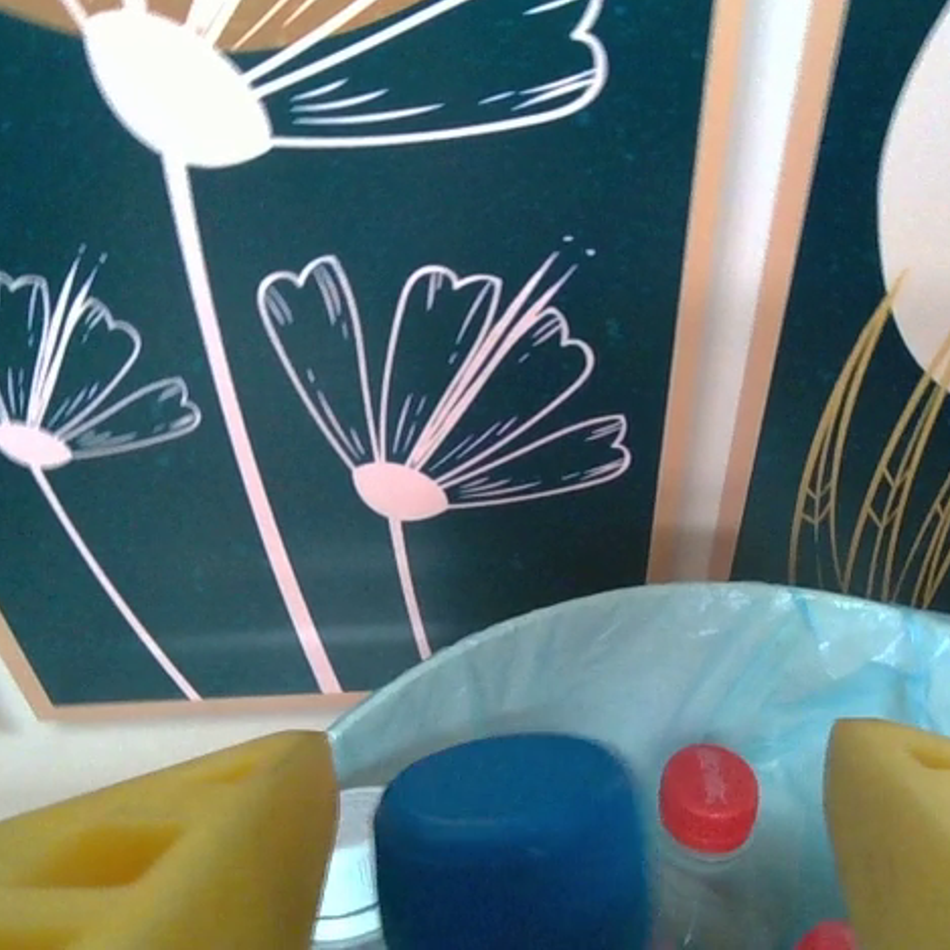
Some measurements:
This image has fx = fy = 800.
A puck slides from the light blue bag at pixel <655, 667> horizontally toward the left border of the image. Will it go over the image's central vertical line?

Yes.

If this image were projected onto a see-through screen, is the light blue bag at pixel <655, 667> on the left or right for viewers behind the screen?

Left.

